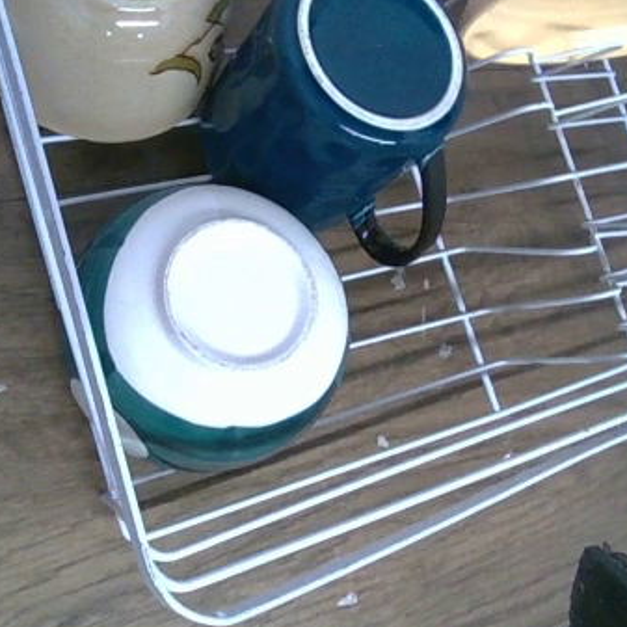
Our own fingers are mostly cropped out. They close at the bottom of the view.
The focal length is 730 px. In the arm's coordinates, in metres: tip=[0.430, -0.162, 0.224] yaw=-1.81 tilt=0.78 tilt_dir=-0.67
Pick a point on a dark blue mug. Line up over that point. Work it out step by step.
Dark blue mug: pixel (341, 93)
Where the gripper would land: (35, 555)
Error right in the picture ≈ 0.083 m
Error up in the picture ≈ 0.158 m
Picture right, in the arm's axes = (cos(yaw), sin(yaw)) = (cos(-1.81), sin(-1.81)) = (-0.237, -0.972)
Picture up, in the arm's axes = (-sin(yaw), cos(yaw)) = (0.972, -0.237)
Move = error right · picture right + error up · picture up = 0.083 · (-0.237, -0.972) + 0.158 · (0.972, -0.237) = (0.134, -0.118) m
Goal = tip + move = (0.430, -0.162) + (0.134, -0.118) = (0.564, -0.280) m
Length of the move = √(0.134² + (-0.118)²) = 0.179 m
Already lined up (within 0.02 m)? 0.179 ≥ 0.02, so no
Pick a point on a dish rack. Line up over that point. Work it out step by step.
Dish rack: pixel (572, 319)
Where the gripper would land: (35, 555)
Error right in the picture ≈ 0.292 m
Error up in the picture ≈ 0.124 m
Picture right, in the arm's axes = (cos(yaw), sin(yaw)) = (cos(-1.81), sin(-1.81)) = (-0.237, -0.972)
Picture up, in the arm's axes = (-sin(yaw), cos(yaw)) = (0.972, -0.237)
Move = error right · picture right + error up · picture up = 0.292 · (-0.237, -0.972) + 0.124 · (0.972, -0.237) = (0.051, -0.313) m
Goal = tip + move = (0.430, -0.162) + (0.051, -0.313) = (0.481, -0.475) m
Length of the move = √(0.051² + (-0.313)²) = 0.317 m
Already lined up (within 0.02 m)? 0.317 ≥ 0.02, so no
